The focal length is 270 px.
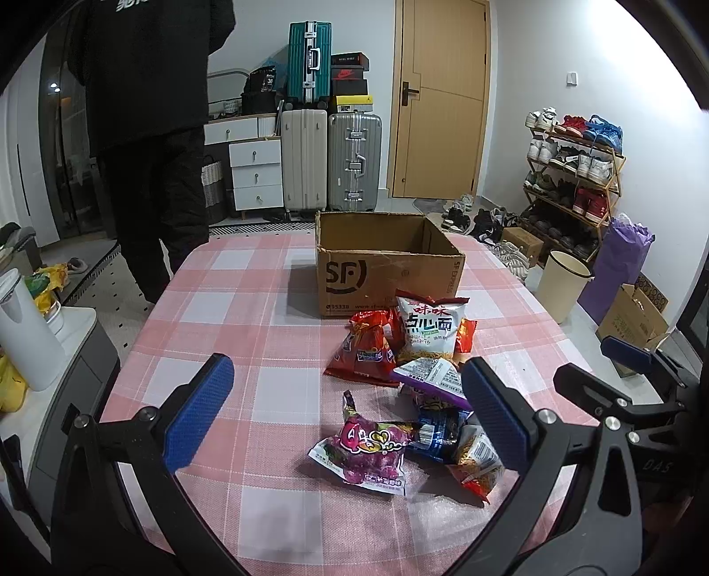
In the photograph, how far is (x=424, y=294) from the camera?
430 mm

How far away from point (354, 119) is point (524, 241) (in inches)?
61.78

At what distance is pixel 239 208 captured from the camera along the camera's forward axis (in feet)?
6.891

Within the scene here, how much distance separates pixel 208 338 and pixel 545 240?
2291mm

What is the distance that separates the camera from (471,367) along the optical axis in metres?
0.101

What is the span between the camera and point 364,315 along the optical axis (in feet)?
1.357

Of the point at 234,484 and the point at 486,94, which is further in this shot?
the point at 486,94

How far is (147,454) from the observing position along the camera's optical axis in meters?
0.047

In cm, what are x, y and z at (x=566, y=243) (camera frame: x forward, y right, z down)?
(153.6, 162.0, -28.7)

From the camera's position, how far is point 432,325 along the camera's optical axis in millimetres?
332

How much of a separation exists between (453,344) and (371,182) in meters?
1.969

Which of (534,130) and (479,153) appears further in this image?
(479,153)

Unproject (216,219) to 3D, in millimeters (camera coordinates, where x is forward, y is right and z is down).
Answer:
(2140, -1132, -547)

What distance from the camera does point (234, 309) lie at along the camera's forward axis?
17.51 inches

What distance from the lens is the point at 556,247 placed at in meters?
1.653

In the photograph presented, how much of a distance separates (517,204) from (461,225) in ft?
2.775

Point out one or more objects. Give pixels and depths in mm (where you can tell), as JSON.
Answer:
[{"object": "open SF cardboard box", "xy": [390, 270], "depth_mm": 402}, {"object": "purple grape packet", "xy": [370, 449], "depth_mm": 221}, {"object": "cream bin", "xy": [563, 286], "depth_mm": 1135}, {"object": "pink checked table", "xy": [248, 336], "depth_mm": 393}, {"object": "shoe rack", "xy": [571, 177], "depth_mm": 1471}, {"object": "white appliance", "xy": [22, 328]}]

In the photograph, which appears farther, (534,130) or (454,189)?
(454,189)
